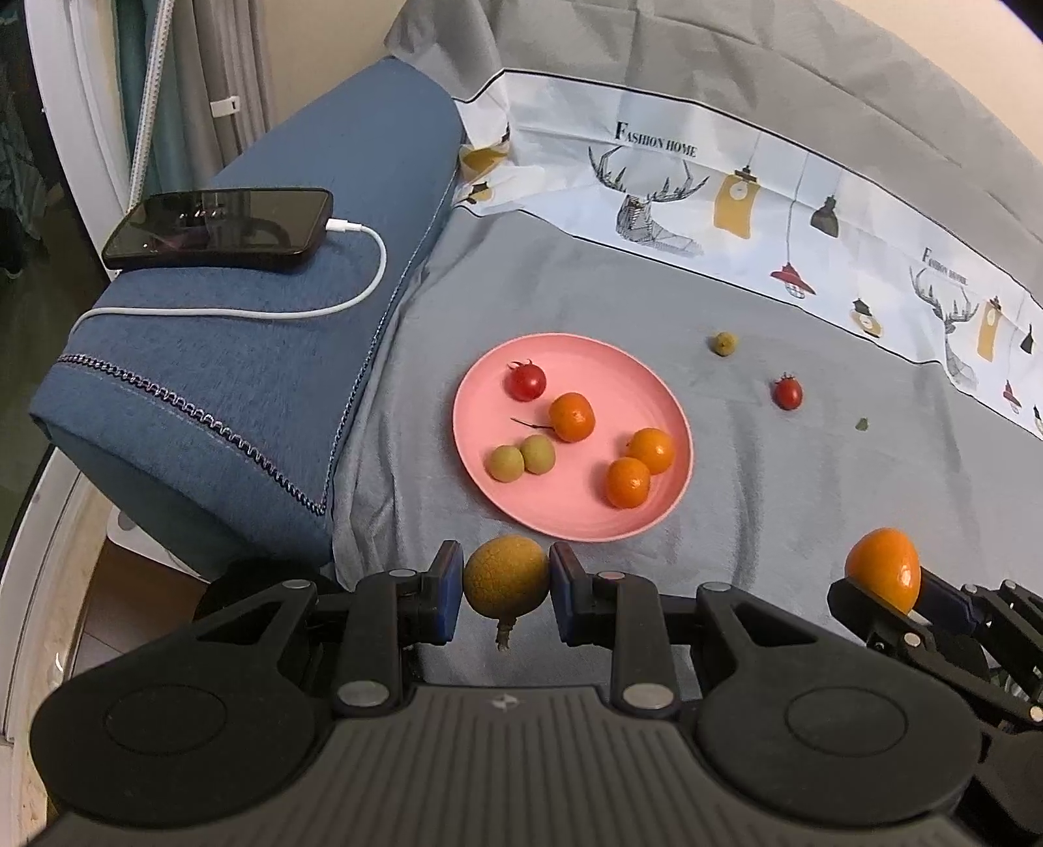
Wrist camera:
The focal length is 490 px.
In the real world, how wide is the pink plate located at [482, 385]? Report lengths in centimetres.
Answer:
~20.0 centimetres
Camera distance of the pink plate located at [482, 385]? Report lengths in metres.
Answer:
~0.409 metres
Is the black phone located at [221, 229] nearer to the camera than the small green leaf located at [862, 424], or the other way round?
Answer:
The black phone
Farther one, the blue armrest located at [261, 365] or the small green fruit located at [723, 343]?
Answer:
The small green fruit
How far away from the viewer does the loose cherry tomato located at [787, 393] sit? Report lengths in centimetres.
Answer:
~45.7 centimetres
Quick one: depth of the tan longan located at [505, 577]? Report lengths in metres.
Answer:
~0.129 metres
